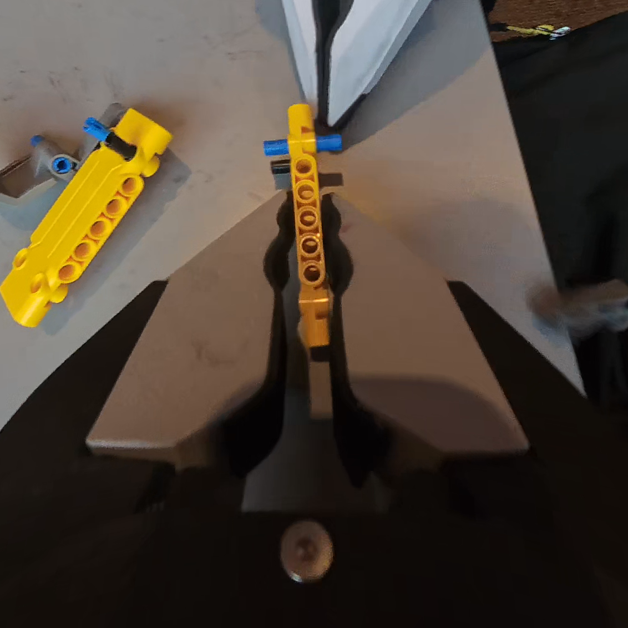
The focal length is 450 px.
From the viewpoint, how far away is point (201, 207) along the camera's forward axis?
15.1 cm

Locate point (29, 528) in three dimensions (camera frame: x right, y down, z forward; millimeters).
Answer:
(-35, 26, 60)

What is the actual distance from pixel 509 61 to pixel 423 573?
0.28 metres

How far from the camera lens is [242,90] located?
0.502 ft

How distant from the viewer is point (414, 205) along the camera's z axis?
0.15 metres

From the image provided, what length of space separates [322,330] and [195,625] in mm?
81

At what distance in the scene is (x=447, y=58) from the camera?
15.2 centimetres

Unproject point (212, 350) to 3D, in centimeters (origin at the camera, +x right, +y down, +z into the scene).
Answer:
(-1.8, 0.6, 8.1)

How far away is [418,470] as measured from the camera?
0.214ft

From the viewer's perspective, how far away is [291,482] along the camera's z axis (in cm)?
14.6

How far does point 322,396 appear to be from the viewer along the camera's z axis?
14.8 centimetres

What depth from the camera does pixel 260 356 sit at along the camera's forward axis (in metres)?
0.08

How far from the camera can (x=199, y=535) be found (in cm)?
5.6

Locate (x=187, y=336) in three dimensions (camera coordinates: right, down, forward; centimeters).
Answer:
(-2.3, 0.3, 8.3)
